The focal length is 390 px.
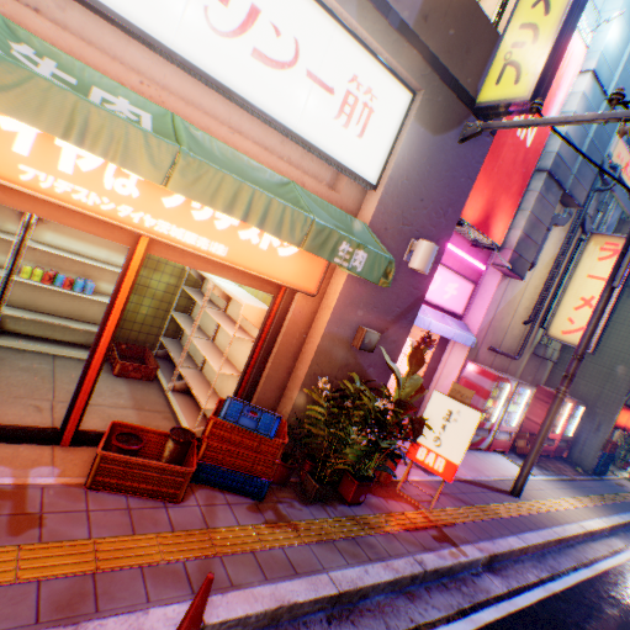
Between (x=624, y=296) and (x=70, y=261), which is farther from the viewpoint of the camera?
(x=624, y=296)

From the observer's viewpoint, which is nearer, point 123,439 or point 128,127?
point 128,127

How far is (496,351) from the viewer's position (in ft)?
35.2

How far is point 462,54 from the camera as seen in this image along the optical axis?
501cm

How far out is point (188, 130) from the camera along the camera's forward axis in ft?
11.9

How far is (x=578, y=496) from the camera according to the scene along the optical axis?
994 centimetres

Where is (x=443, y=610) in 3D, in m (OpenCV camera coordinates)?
(1.44, 3.28, 4.46)

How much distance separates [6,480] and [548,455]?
14.4m

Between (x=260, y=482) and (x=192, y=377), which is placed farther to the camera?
(x=192, y=377)

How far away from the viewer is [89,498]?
3810 mm

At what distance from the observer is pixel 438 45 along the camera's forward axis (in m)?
4.77

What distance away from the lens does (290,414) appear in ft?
17.7

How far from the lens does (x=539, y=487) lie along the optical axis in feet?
30.8

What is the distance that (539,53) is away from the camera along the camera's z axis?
477cm

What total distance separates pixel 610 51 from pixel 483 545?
440 inches

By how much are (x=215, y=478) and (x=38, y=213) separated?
10.7 feet

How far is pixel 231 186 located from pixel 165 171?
0.52m

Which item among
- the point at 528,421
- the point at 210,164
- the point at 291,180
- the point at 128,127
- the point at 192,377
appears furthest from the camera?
the point at 528,421

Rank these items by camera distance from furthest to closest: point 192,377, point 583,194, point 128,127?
point 583,194 → point 192,377 → point 128,127

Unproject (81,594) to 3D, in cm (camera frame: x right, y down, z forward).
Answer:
(-163, 197, 295)

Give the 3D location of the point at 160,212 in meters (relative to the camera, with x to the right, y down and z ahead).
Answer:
(-1.53, -1.03, 3.99)

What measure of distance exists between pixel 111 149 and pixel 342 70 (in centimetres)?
283

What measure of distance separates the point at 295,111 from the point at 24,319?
526cm
